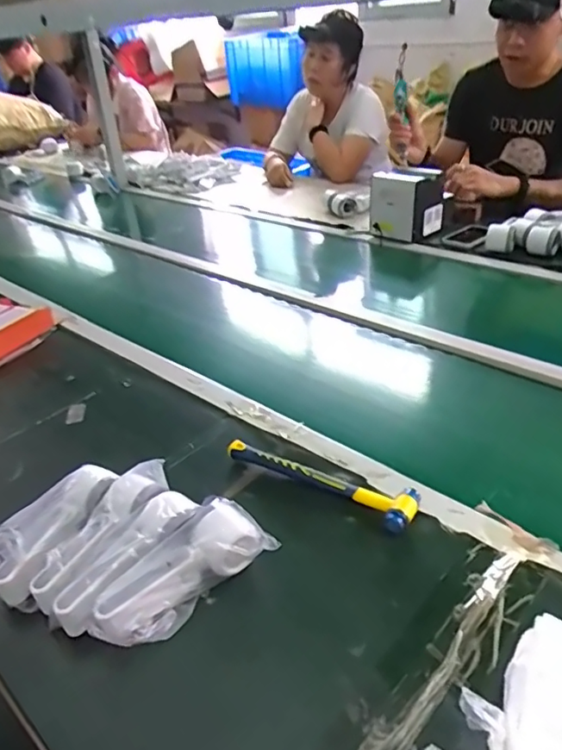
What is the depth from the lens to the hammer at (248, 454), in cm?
67.8
